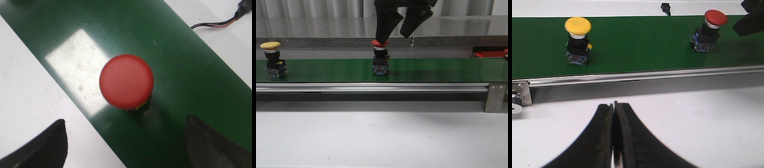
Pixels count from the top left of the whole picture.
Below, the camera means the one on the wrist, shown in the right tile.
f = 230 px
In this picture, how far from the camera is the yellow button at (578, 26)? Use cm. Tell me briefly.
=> The distance from the camera to the yellow button at (578, 26) is 33.8 centimeters.
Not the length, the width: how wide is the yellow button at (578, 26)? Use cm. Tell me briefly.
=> Side to side, the width of the yellow button at (578, 26) is about 3.8 centimeters.
